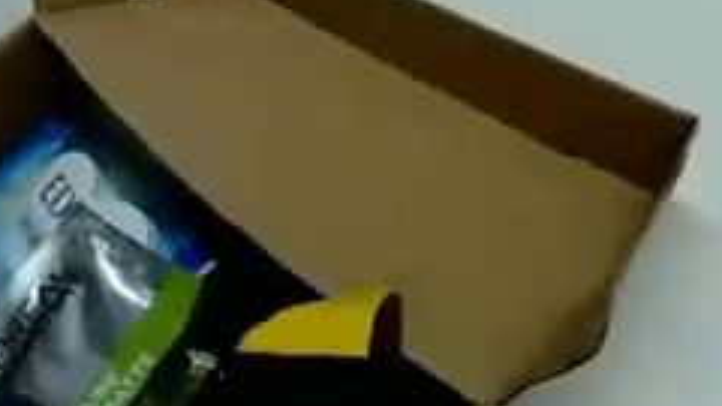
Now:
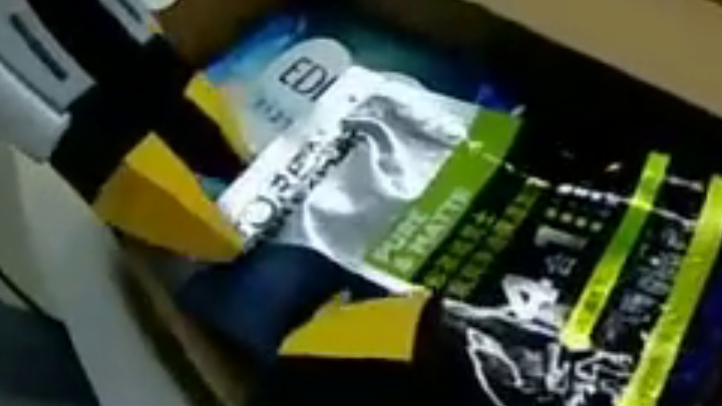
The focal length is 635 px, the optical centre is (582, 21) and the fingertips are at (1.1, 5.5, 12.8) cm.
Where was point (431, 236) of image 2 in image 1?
[118, 402]
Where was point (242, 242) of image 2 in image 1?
out of view
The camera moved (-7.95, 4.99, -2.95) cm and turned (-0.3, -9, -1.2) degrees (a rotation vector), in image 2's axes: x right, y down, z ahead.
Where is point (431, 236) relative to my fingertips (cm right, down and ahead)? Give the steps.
Same point in image 1: (118, 402)
Lens distortion: too large to triangulate
Depth ~ 18.3 cm
Right of the camera ~ -4.6 cm
Down from the camera ~ 6.6 cm
From the fingertips = (right, down, depth) - fingertips = (-4.6, 6.6, 18.3) - (1.1, 5.5, 12.8) = (-5.7, 1.1, 5.5) cm
Between the fingers? no
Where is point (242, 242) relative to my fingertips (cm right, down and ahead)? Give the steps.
Same point in image 1: out of view, so can't triangulate
Depth ~ 16.9 cm
Right of the camera ~ -10.6 cm
Down from the camera ~ 6.9 cm
From the fingertips = (right, down, depth) - fingertips = (-10.6, 6.9, 16.9) - (1.1, 5.5, 12.8) = (-11.7, 1.4, 4.1) cm
Between the fingers? no
